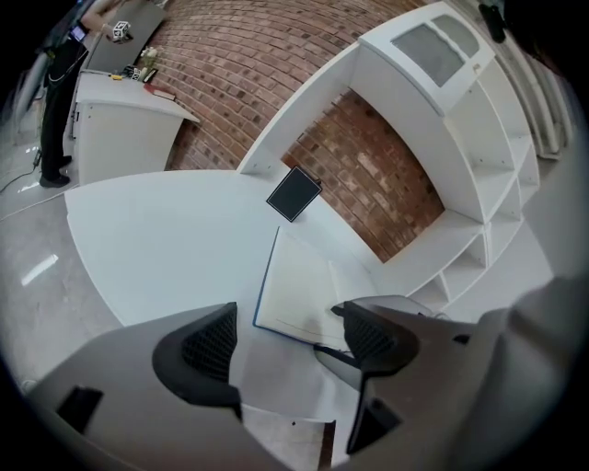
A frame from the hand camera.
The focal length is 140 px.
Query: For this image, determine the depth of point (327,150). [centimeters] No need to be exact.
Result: 55 cm
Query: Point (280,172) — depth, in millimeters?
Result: 551 mm
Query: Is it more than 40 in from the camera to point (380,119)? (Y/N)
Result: N
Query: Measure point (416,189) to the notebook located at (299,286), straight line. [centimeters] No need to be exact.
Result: 73 cm
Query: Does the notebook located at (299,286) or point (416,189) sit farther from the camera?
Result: point (416,189)
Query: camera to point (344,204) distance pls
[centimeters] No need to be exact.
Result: 63 cm
